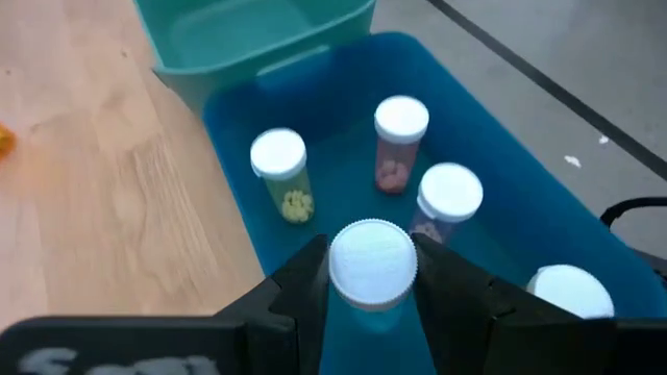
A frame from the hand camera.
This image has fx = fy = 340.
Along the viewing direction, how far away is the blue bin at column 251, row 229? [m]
0.139 meters.
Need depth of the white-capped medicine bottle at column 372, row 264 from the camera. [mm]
93 millimeters.
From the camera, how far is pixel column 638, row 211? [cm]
105.4 centimeters.
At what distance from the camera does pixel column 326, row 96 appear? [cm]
21.3 centimeters.
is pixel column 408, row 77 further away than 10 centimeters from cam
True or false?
True.
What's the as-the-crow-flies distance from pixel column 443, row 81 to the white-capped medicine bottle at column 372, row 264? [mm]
122 millimeters.
